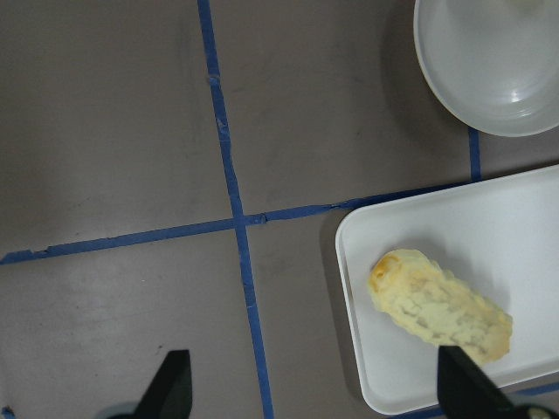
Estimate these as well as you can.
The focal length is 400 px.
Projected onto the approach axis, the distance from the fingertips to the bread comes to 0.205m.
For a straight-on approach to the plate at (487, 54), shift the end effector 0.184m to the right and 0.185m up.
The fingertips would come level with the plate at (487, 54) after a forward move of 0.240m.
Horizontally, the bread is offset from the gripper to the right.
